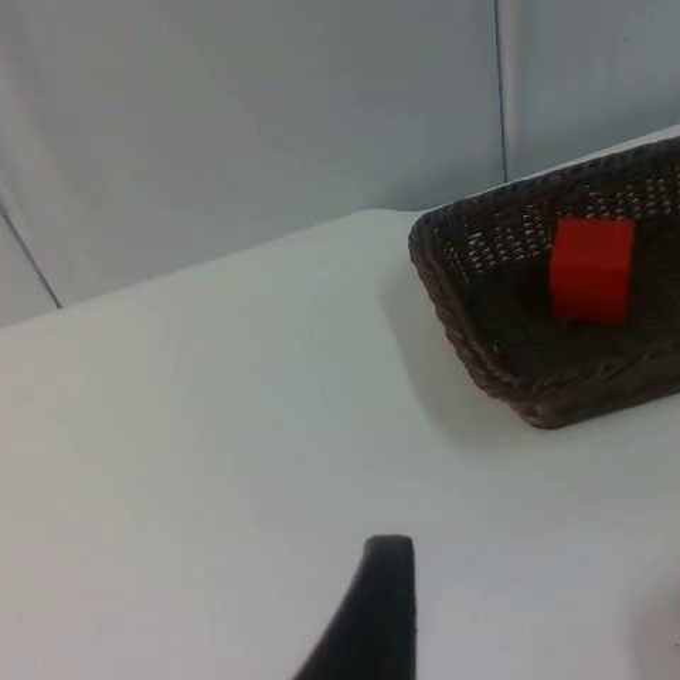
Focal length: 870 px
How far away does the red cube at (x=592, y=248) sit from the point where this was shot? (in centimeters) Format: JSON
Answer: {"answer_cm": 56.3}
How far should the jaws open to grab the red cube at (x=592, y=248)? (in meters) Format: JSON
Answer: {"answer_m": 0.049}
